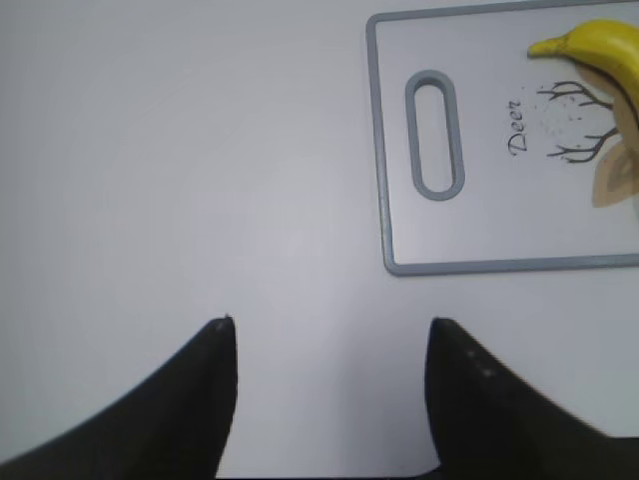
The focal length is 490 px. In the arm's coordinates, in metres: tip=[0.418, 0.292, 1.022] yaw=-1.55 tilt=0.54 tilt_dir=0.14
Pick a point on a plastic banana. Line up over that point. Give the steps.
Plastic banana: pixel (602, 44)
Where the gripper would land: (350, 327)
Offset right in the image: about 0.190 m
Offset up in the image: about 0.212 m
Image right, in the arm's axes = (cos(yaw), sin(yaw)) = (cos(-1.55), sin(-1.55)) = (0.021, -1.000)
Image up, in the arm's axes = (-sin(yaw), cos(yaw)) = (1.000, 0.021)
Move = offset right * image right + offset up * image up = 0.190 * (0.021, -1.000) + 0.212 * (1.000, 0.021) = (0.216, -0.186) m
Goal = tip + move = (0.418, 0.292) + (0.216, -0.186) = (0.634, 0.106) m
Length of the move = sqrt(0.216^2 + (-0.186)^2) = 0.285 m
Lined up to begin with (within 0.02 m)? 0.285 >= 0.02, so no
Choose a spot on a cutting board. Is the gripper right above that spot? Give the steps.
Cutting board: pixel (524, 202)
Where the gripper would land: (350, 327)
Offset right in the image: about 0.134 m
Offset up in the image: about 0.095 m
Image right, in the arm's axes = (cos(yaw), sin(yaw)) = (cos(-1.55), sin(-1.55)) = (0.021, -1.000)
Image up, in the arm's axes = (-sin(yaw), cos(yaw)) = (1.000, 0.021)
Move = offset right * image right + offset up * image up = 0.134 * (0.021, -1.000) + 0.095 * (1.000, 0.021) = (0.098, -0.132) m
Goal = tip + move = (0.418, 0.292) + (0.098, -0.132) = (0.516, 0.160) m
Length of the move = sqrt(0.098^2 + (-0.132)^2) = 0.164 m
Lined up (within 0.02 m)? 0.164 >= 0.02, so no
